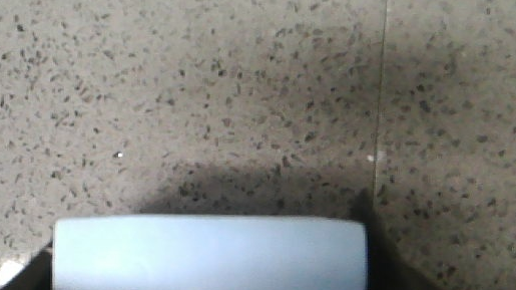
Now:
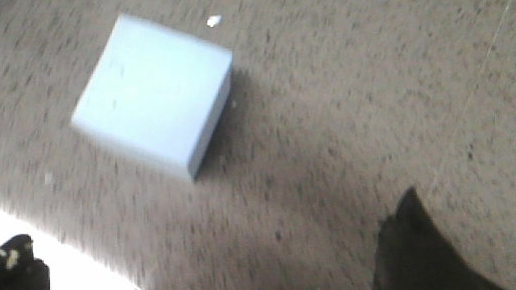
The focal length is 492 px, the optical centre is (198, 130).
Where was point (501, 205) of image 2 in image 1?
[508, 175]
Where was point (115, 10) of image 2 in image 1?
out of view
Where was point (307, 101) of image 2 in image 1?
[117, 118]
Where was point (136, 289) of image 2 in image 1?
out of view
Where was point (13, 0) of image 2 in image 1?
out of view
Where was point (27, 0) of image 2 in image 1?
out of view
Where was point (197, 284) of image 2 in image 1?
out of view
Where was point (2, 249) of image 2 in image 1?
on the gripper
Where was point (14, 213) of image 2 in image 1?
out of view
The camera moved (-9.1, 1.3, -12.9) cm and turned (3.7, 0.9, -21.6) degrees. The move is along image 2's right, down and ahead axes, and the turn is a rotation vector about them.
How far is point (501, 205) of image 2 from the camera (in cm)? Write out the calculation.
In image 1: (508, 175)
Lens distortion: small
With the camera's turn undone = (508, 175) rotated by (-3.7, -0.9, 21.6) degrees = (458, 317)
Shift in y = 317 - 205 = 112 px
Pixels from centre = 317 - 130 = 187 px
Depth = (focal length * move down - pixels from centre * move ahead) / shift = (492 * 1.3 - 187 * (-12.9)) / 112 = (639.6 - (-2412.3)) / 112 = 3051.9 / 112 = 27.2 cm
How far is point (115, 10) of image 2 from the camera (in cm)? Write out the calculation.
In image 1: out of view, so can't triangulate
Estimated depth: about 30.3 cm
